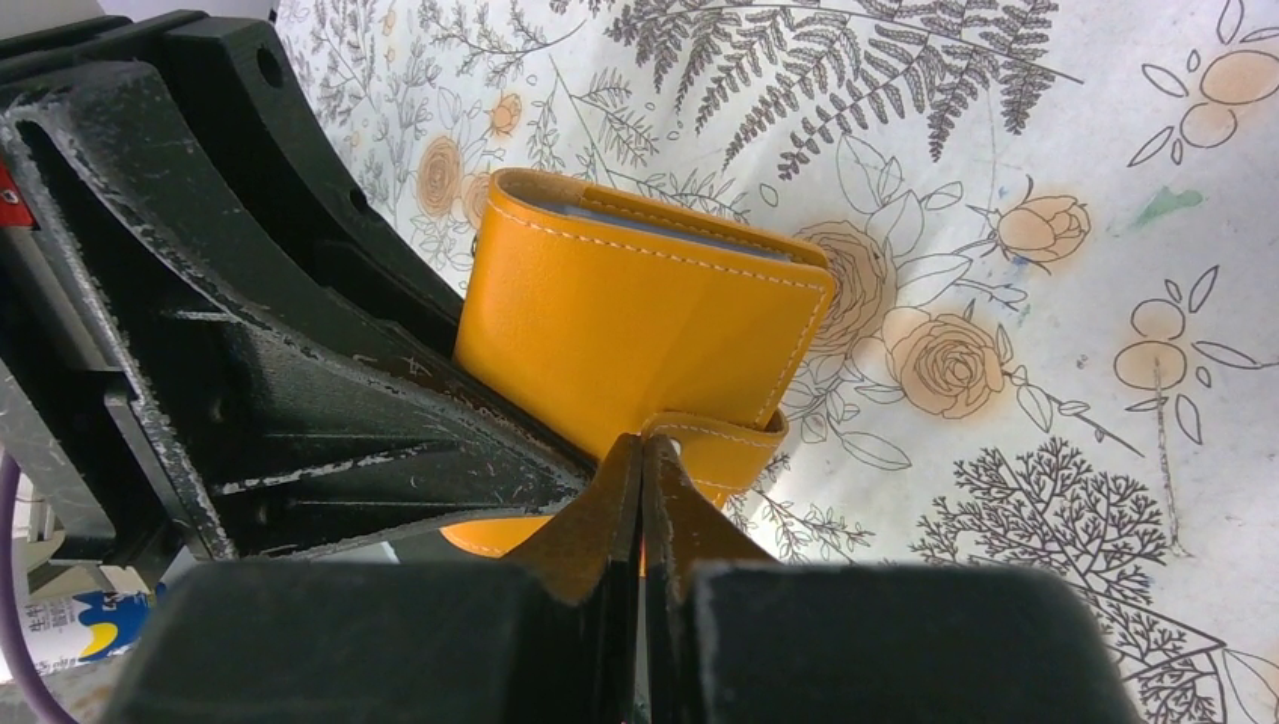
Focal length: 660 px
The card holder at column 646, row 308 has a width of 7.1 centimetres.
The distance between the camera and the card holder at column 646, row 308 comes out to 13.2 centimetres.
